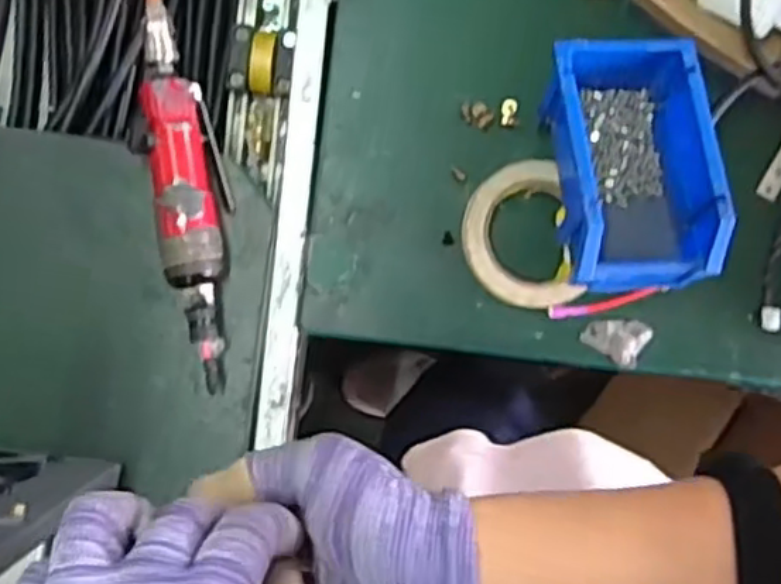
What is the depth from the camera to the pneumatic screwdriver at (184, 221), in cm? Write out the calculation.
Edge pixels: (157, 0), (214, 395)
True size across the view ≈ 28.6 cm
Size in the image = √((214 − 157)² + (395 − 0)²) = 399 px
Focal length ≈ 870 px
Depth = focal length × true size ÷ size in the image = 870 × 28.6 ÷ 399 = 62.4 cm
